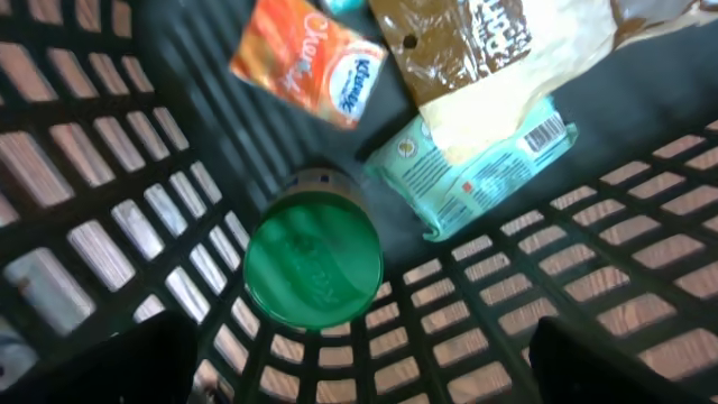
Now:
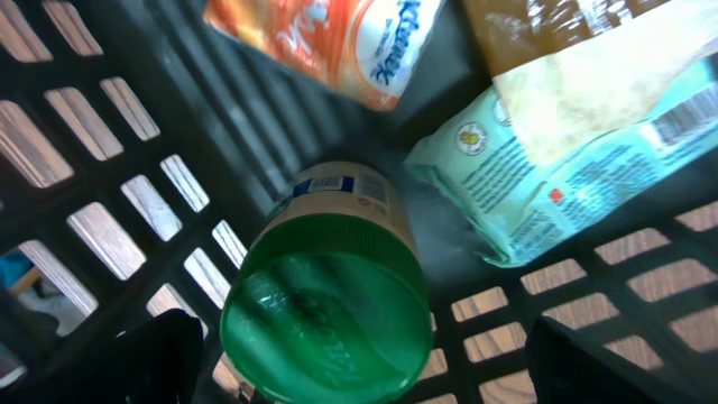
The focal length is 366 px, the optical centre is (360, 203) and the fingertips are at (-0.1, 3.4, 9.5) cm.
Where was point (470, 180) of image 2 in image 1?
[407, 174]
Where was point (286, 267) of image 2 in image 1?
[291, 214]
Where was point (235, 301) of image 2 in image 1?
[256, 241]
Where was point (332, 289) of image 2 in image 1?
[318, 232]
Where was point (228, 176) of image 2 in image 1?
[234, 180]
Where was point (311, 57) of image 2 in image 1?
[299, 94]
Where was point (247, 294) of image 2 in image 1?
[263, 232]
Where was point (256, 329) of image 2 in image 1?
[268, 263]
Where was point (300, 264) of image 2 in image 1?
[299, 212]
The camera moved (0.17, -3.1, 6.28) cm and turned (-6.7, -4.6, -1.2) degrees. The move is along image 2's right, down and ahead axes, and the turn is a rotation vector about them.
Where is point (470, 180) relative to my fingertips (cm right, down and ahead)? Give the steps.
Match in image 1: (407, 174)
Lens distortion: small
Without the rotation = (407, 174) rotated by (6.7, 4.6, 1.2) degrees = (439, 131)
Parallax in y = 131 - 180 = -49 px
Pixels from centre = 131 - 203 = -72 px
Depth = (focal length * move down - pixels from centre * move ahead) / parallax = (366 * (-3.1) - (-72) * 6.28) / (-49) = (-1134.6 - (-452.16)) / (-49) = -682.44 / (-49) = 13.9 cm
Right of the camera = (x - centre x) * depth / focal length = (470 - 360) * 13.9 / 366 = 4.2 cm
Down from the camera = (y - centre y) * depth / focal length = (180 - 203) * 13.9 / 366 = -0.9 cm
From the fingertips = (right, down, depth) - fingertips = (4.2, -0.9, 13.9) - (-0.1, 3.4, 9.5) = (4.3, -4.3, 4.4) cm
Would the fingertips close on that exact spot? no
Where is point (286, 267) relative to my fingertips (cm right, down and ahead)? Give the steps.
Match in image 1: (291, 214)
Lens distortion: small
Without the rotation = (291, 214) rotated by (6.7, 4.6, 1.2) degrees = (321, 170)
Parallax in y = 170 - 267 = -97 px
Pixels from centre = 170 - 203 = -33 px
Depth = (focal length * move down - pixels from centre * move ahead) / parallax = (366 * (-3.1) - (-33) * 6.28) / (-97) = (-1134.6 - (-207.24)) / (-97) = -927.36 / (-97) = 9.6 cm
Right of the camera = (x - centre x) * depth / focal length = (286 - 360) * 9.6 / 366 = -1.9 cm
Down from the camera = (y - centre y) * depth / focal length = (267 - 203) * 9.6 / 366 = 1.7 cm
From the fingertips = (right, down, depth) - fingertips = (-1.9, 1.7, 9.6) - (-0.1, 3.4, 9.5) = (-1.8, -1.7, 0.1) cm
Would the fingertips close on that exact spot? maybe
